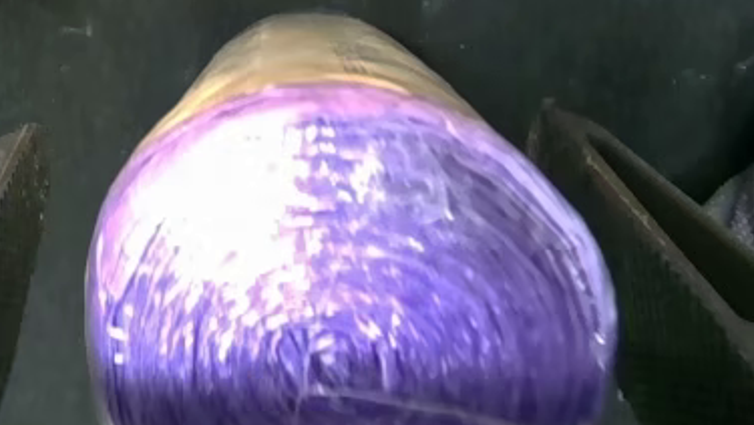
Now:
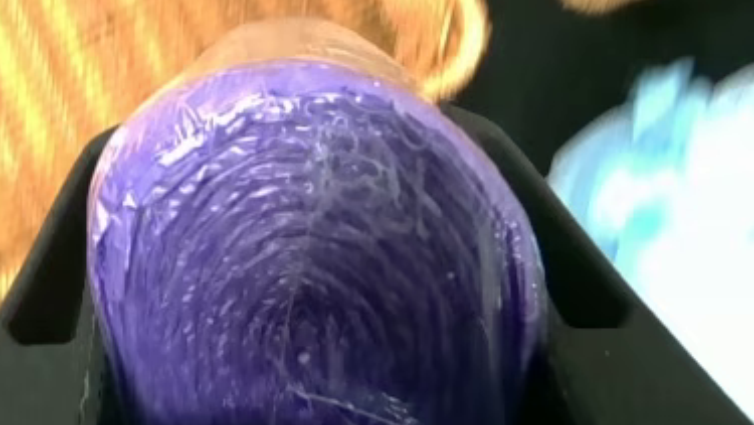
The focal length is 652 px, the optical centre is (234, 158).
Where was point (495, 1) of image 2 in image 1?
out of view
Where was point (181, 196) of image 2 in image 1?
moved
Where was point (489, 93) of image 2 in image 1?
out of view
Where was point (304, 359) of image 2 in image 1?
moved
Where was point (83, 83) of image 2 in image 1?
out of view
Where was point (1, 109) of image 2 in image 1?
out of view
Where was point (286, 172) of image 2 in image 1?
moved
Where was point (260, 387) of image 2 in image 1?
moved
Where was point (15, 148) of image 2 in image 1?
out of view
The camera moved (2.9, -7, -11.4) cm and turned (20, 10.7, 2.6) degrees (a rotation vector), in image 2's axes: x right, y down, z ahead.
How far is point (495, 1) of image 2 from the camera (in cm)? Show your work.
Same point in image 1: out of view, so can't triangulate
Depth by eye ≈ 31.0 cm
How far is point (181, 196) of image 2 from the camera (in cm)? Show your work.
Same point in image 1: it moved, so can't triangulate
Depth by eye ≈ 7.3 cm
